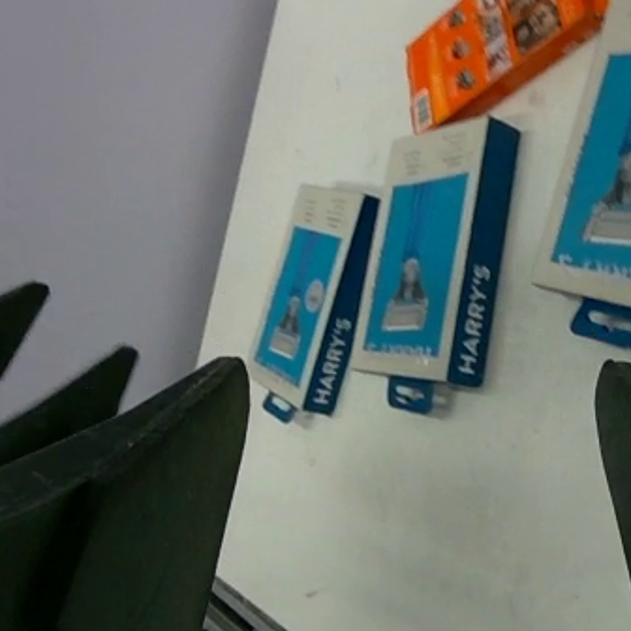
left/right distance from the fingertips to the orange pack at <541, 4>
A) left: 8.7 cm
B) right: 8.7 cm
B
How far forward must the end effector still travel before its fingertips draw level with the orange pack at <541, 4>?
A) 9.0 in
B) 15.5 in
B
